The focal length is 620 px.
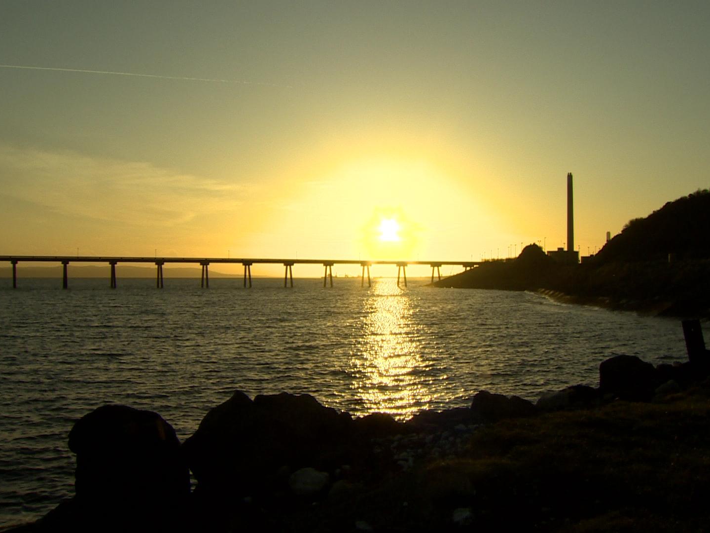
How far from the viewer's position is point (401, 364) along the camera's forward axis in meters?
35.3

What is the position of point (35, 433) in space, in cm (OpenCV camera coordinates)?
(-1065, 556, 2120)

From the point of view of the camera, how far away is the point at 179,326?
63.9m

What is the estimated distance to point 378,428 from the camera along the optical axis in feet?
52.3

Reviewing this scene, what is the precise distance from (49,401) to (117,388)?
3321mm

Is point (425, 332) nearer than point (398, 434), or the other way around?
point (398, 434)

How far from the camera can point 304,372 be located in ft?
107

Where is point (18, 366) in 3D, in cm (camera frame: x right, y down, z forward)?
(-1908, 570, 3608)

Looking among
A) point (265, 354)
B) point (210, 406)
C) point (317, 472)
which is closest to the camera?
point (317, 472)

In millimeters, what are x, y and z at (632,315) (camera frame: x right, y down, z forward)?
(28823, 5080, 62863)

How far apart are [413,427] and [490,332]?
36.5 metres

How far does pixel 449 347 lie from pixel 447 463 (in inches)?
1243

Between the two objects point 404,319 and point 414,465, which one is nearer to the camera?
point 414,465

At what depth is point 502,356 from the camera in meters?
35.8

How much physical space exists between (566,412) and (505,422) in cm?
175

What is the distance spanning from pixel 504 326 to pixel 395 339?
11.5 meters

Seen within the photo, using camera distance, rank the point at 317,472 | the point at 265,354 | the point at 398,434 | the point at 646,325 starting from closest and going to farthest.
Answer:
the point at 317,472 → the point at 398,434 → the point at 265,354 → the point at 646,325

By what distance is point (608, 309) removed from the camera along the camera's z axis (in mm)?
73659

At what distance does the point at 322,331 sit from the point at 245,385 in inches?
1132

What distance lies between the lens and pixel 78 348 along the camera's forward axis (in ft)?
147

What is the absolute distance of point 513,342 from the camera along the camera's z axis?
42382 millimetres

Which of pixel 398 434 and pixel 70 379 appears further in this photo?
pixel 70 379

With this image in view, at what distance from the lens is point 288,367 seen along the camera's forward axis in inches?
1345
